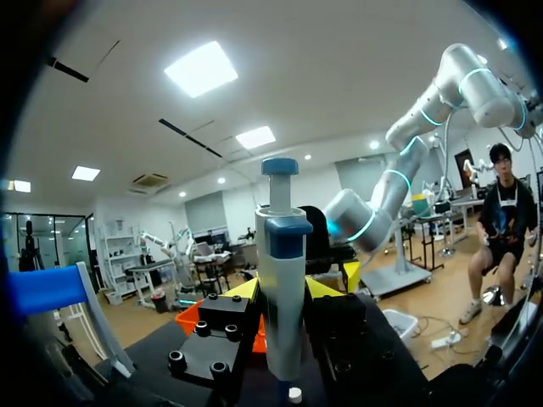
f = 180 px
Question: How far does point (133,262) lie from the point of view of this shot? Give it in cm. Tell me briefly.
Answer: The range from the camera to point (133,262) is 339.9 cm.

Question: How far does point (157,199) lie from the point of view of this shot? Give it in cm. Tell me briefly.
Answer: The range from the camera to point (157,199) is 451.9 cm.

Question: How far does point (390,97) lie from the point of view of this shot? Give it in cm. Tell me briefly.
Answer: The range from the camera to point (390,97) is 207.6 cm.

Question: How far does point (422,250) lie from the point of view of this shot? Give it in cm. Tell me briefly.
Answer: The range from the camera to point (422,250) is 249.7 cm.

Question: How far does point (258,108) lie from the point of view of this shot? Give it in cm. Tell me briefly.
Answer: The range from the camera to point (258,108) is 219.9 cm.

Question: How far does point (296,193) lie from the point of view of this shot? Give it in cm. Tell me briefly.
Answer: The range from the camera to point (296,193) is 521.3 cm.

